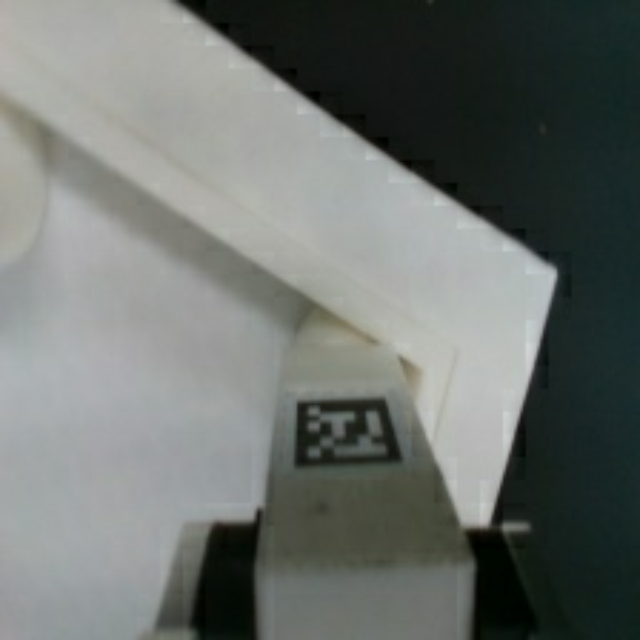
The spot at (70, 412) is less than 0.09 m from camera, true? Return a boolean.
false

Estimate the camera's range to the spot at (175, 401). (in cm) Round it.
16 cm

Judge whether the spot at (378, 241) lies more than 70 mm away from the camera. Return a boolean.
true

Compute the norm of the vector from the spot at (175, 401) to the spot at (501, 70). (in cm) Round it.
13 cm

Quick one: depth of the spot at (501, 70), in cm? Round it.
15 cm

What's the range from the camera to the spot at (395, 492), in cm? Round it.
7 cm

